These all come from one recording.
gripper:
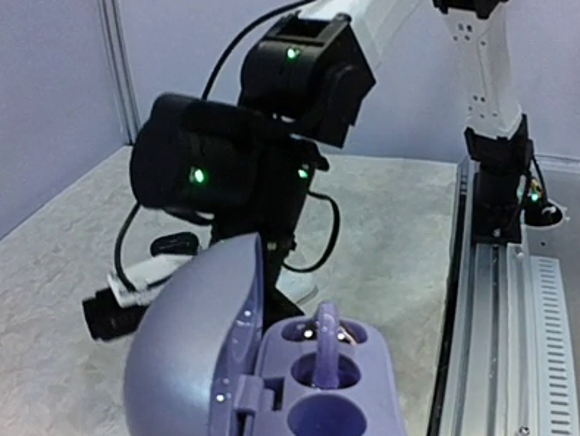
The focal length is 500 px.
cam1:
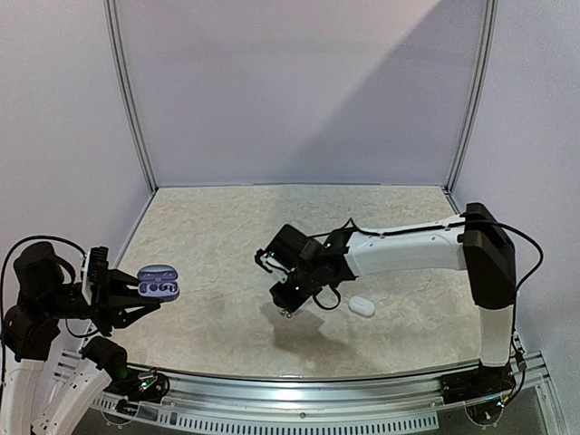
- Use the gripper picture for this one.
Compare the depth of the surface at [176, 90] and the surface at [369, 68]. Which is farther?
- The surface at [176, 90]
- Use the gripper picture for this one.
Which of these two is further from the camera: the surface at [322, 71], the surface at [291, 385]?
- The surface at [322, 71]
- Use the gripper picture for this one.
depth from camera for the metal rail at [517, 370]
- 17.0in
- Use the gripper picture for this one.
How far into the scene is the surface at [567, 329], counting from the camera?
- 18.5in
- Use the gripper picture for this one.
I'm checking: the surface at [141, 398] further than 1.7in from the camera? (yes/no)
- Yes
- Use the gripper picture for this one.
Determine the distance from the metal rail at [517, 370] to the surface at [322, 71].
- 13.2in
